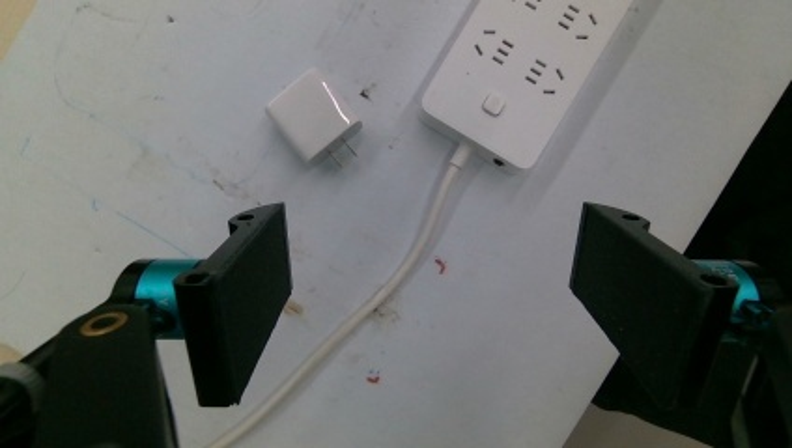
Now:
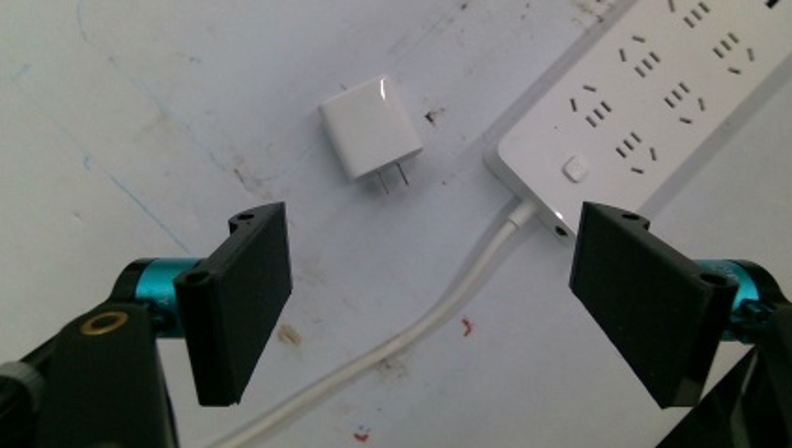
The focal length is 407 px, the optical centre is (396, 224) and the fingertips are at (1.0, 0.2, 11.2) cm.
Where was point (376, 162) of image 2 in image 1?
[324, 143]
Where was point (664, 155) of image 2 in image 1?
[570, 73]
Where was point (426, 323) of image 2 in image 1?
[404, 270]
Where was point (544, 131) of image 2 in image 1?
[459, 79]
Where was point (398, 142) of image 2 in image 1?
[339, 122]
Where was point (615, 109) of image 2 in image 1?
[516, 43]
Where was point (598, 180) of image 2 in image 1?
[516, 108]
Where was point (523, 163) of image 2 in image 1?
[448, 111]
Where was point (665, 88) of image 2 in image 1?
[557, 14]
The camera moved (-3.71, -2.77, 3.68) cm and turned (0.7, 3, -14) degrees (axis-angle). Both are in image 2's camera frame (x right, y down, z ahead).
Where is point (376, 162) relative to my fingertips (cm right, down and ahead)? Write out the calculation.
Same point in image 1: (324, 143)
Lens distortion: small
Without the rotation = (324, 143) rotated by (-0.7, -3, 14) degrees = (324, 130)
Shift in x = 324 - 376 = -52 px
Pixels from centre = 324 - 396 = -72 px
Depth = (focal length * move right - pixels from centre * move ahead) / shift = (407 * (-3.71) - (-72) * 3.68) / (-52) = (-1509.97 - (-264.96)) / (-52) = -1245.01 / (-52) = 23.9 cm
Right of the camera = (x - centre x) * depth / focal length = (376 - 396) * 23.9 / 407 = -1.2 cm
Down from the camera = (y - centre y) * depth / focal length = (162 - 224) * 23.9 / 407 = -3.6 cm
From the fingertips = (right, down, depth) - fingertips = (-1.2, -3.6, 23.9) - (1.0, 0.2, 11.2) = (-2.2, -3.8, 12.7) cm
Between the fingers? no
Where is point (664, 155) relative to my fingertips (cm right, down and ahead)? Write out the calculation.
Same point in image 1: (570, 73)
Lens distortion: small
Without the rotation = (570, 73) rotated by (-0.7, -3, 14) degrees = (575, 125)
Shift in x = 575 - 664 = -89 px
Pixels from centre = 575 - 396 = 179 px
Depth = (focal length * move right - pixels from centre * move ahead) / shift = (407 * (-3.71) - 179 * 3.68) / (-89) = (-1509.97 - 658.72) / (-89) = -2168.69 / (-89) = 24.4 cm
Right of the camera = (x - centre x) * depth / focal length = (664 - 396) * 24.4 / 407 = 16.1 cm
Down from the camera = (y - centre y) * depth / focal length = (155 - 224) * 24.4 / 407 = -4.1 cm
From the fingertips = (right, down, depth) - fingertips = (16.1, -4.1, 24.4) - (1.0, 0.2, 11.2) = (15.1, -4.3, 13.2) cm
Between the fingers? no
